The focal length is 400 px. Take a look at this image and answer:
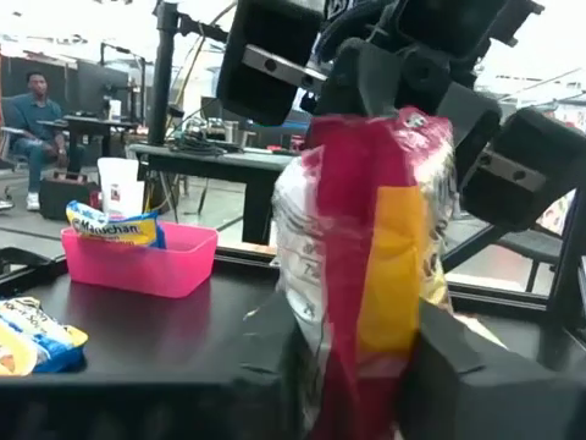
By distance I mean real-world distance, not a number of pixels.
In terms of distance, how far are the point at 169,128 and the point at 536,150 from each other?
45.23 inches

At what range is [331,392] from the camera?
0.259ft

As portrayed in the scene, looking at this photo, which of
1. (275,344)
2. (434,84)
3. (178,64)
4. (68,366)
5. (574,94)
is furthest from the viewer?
(574,94)

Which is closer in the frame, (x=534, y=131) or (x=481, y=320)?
(x=534, y=131)

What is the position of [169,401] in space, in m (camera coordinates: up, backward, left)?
(-0.016, -0.035, 0.011)

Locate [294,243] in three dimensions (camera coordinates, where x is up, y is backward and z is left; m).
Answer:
(-0.005, -0.082, 0.000)

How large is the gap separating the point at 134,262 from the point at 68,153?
4.120 meters

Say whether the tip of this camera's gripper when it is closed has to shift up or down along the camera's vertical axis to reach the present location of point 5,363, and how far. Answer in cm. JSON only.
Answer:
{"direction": "down", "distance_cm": 7.4}

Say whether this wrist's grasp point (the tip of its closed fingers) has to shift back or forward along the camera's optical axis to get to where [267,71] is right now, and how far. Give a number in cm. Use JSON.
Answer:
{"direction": "forward", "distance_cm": 9.0}

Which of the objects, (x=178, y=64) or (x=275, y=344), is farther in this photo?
(x=178, y=64)

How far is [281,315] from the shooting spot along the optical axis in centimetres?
8.0

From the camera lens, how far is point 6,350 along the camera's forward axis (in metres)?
0.261

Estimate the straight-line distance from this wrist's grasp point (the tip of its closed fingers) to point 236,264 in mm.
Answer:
548

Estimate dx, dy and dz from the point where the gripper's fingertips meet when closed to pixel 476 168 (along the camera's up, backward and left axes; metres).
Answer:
(0.047, -0.094, -0.082)

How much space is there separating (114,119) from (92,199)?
2.899ft

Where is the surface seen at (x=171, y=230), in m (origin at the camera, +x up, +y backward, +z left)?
(-0.016, -0.618, 0.188)

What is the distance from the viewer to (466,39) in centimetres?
19.3

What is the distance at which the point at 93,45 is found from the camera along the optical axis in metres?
4.582

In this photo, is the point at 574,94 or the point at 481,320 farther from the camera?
the point at 574,94

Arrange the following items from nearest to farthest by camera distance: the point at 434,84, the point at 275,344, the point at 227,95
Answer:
the point at 275,344 < the point at 434,84 < the point at 227,95

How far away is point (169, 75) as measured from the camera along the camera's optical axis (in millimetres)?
1144

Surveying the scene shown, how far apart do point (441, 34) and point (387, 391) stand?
18.3 cm

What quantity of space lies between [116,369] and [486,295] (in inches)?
20.88

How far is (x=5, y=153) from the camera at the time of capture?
4327mm

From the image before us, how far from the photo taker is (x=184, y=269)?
0.519 meters

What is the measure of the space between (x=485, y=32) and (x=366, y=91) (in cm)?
7.3

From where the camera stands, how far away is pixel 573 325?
0.542 m
